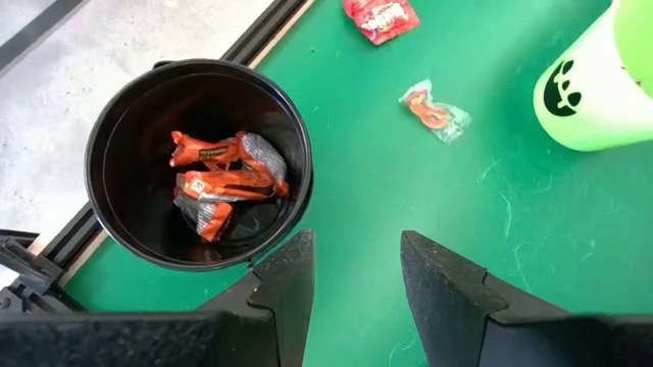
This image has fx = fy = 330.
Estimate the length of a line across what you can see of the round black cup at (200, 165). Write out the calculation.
Physical size ≈ 14.5 cm
Edge pixels: (86, 165), (311, 165)
Size in the image = 311 − 86 = 225 px
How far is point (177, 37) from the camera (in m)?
1.249
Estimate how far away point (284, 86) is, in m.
0.360
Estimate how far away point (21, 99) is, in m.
1.155
